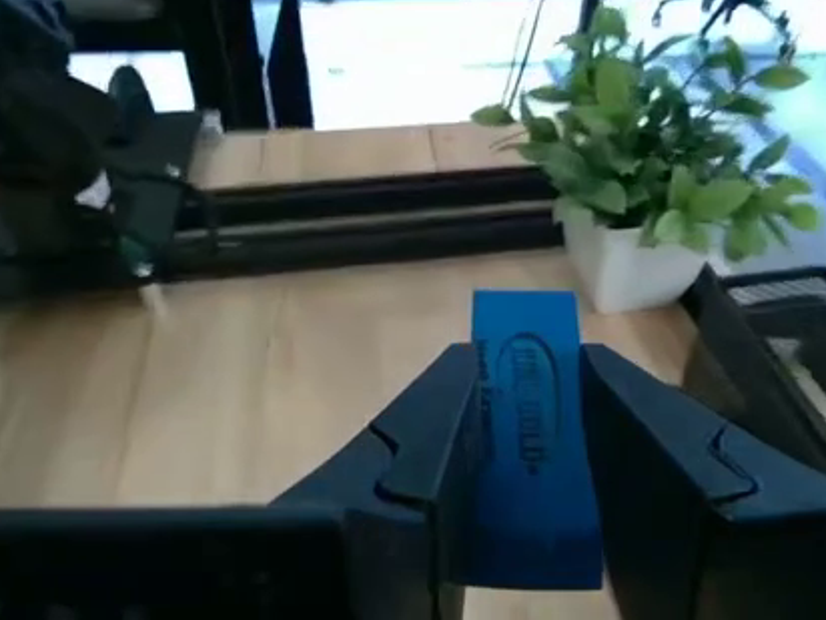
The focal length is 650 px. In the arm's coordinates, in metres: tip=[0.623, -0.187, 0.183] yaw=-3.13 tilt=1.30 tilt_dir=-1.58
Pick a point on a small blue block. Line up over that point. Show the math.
Small blue block: at (524, 424)
Spot straight below the gripper: (535, 369)
Gap right in the picture ~ -0.003 m
Gap up in the picture ~ -0.013 m
Picture right, in the arm's axes = (cos(yaw), sin(yaw)) = (cos(-3.13), sin(-3.13)) = (-1.000, -0.012)
Picture up, in the arm's axes = (-sin(yaw), cos(yaw)) = (0.012, -1.000)
Move = gap right * picture right + gap up * picture up = -0.003 * (-1.000, -0.012) + (-0.013) * (0.012, -1.000) = (0.003, 0.013) m
Target = tip + move = (0.623, -0.187) + (0.003, 0.013) = (0.626, -0.174) m
Distance to move = sqrt(0.003**2 + 0.013**2) = 0.013 m
Lined up already (within 0.02 m)? 0.013 < 0.02, so yes
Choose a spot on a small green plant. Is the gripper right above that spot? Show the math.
Small green plant: at (660, 151)
Spot straight below the gripper: (535, 369)
Gap right in the picture ~ 0.080 m
Gap up in the picture ~ 0.198 m
Picture right, in the arm's axes = (cos(yaw), sin(yaw)) = (cos(-3.13), sin(-3.13)) = (-1.000, -0.012)
Picture up, in the arm's axes = (-sin(yaw), cos(yaw)) = (0.012, -1.000)
Move = gap right * picture right + gap up * picture up = 0.080 * (-1.000, -0.012) + 0.198 * (0.012, -1.000) = (-0.078, -0.199) m
Target = tip + move = (0.623, -0.187) + (-0.078, -0.199) = (0.545, -0.386) m
Distance to move = sqrt((-0.078)**2 + (-0.199)**2) = 0.214 m
Lined up (within 0.02 m)? 0.214 >= 0.02, so no
